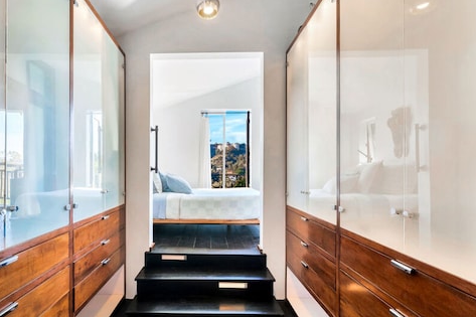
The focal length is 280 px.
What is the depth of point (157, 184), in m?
4.17
